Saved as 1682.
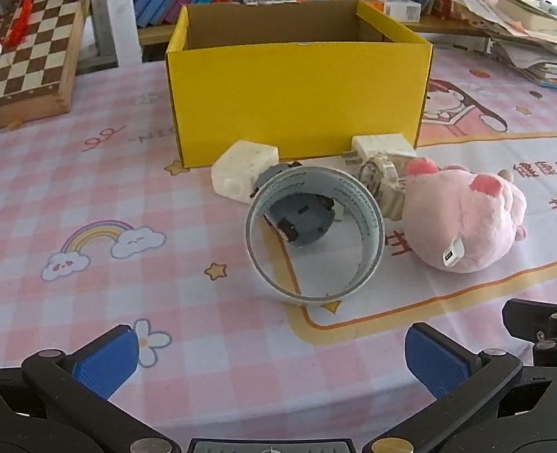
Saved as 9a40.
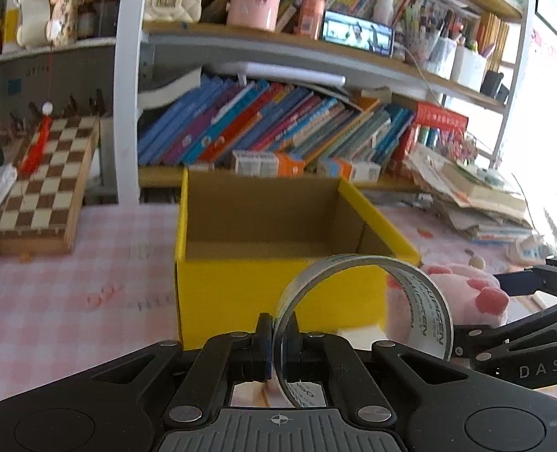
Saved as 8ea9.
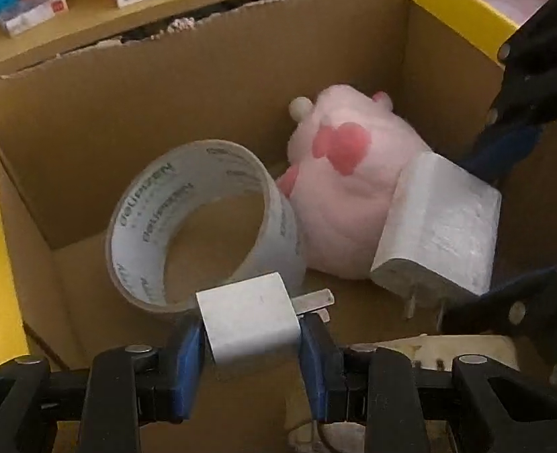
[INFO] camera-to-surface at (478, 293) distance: 6 inches
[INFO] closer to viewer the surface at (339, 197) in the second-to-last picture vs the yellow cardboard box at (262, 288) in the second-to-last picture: The yellow cardboard box at (262, 288) in the second-to-last picture
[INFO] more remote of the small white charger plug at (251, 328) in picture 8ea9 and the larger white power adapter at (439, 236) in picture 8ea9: The larger white power adapter
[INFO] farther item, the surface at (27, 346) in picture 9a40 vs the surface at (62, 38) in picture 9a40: The surface at (62, 38) in picture 9a40
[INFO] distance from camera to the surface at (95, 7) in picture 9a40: 17 inches
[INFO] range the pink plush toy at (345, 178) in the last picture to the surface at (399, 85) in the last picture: 4 inches
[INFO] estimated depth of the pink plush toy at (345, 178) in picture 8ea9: 8 inches
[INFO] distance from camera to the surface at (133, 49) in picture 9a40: 17 inches
